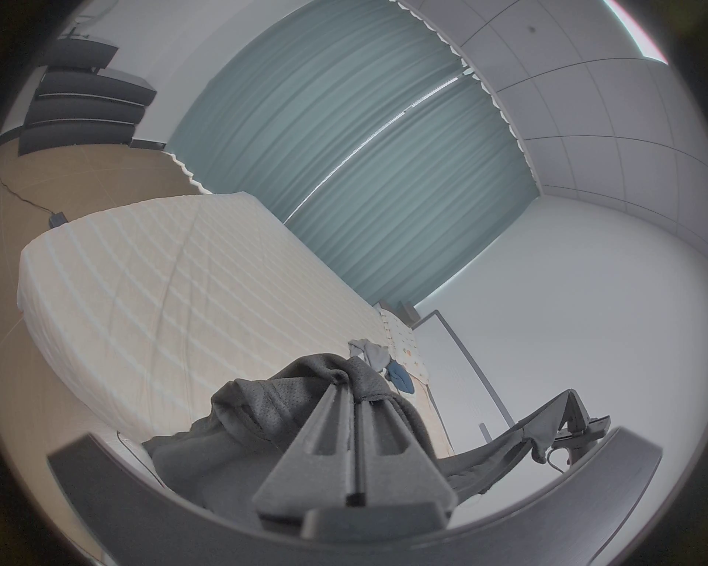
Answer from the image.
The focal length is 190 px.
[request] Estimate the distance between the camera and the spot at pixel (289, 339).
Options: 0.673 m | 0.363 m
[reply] 0.673 m
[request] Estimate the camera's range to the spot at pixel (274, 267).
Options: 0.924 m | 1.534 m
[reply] 0.924 m
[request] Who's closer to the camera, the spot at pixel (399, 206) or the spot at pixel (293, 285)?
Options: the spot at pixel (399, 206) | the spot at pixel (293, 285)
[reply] the spot at pixel (293, 285)
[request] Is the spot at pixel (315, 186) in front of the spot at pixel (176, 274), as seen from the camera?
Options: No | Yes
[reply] No
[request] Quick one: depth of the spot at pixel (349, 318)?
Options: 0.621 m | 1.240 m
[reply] 1.240 m
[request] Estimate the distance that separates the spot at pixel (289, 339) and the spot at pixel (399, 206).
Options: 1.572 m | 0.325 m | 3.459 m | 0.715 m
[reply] 1.572 m
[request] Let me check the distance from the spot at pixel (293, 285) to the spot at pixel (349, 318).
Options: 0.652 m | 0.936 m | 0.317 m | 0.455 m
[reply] 0.455 m
